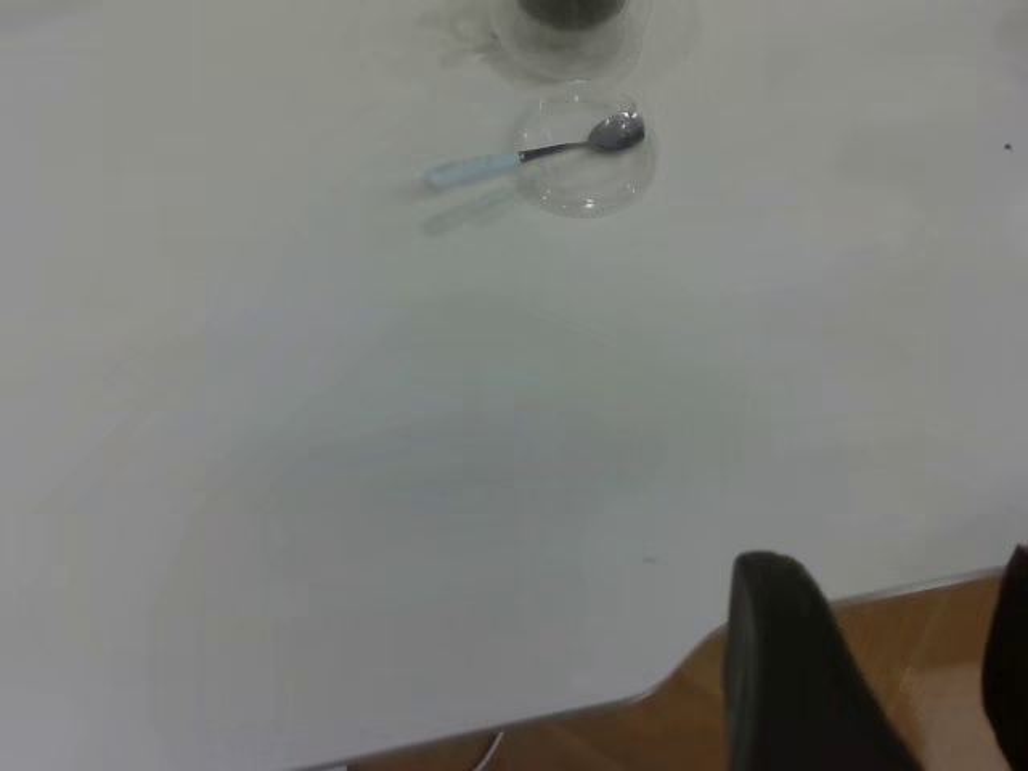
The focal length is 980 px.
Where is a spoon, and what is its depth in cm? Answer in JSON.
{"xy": [622, 129], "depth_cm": 57.8}
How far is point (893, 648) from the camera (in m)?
1.277
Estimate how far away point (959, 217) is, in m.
0.555
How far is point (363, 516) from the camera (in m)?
0.481
